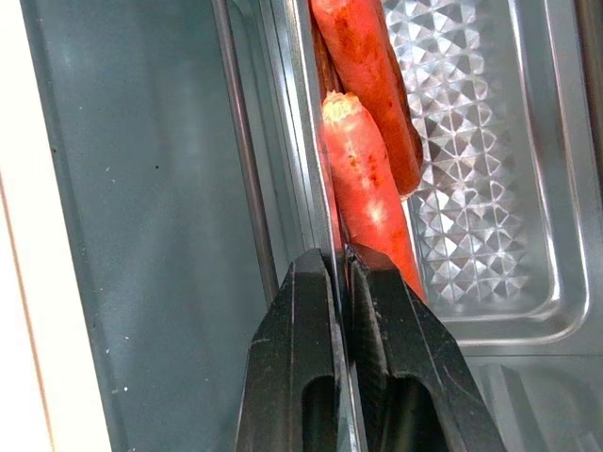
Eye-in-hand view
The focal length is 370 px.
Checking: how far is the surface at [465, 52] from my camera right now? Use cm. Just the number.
19.1
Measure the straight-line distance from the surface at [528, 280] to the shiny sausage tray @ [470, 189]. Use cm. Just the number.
5.6
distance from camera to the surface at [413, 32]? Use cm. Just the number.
19.5
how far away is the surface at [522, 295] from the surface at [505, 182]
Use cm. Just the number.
6.1
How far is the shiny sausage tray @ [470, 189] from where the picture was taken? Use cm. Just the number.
19.7
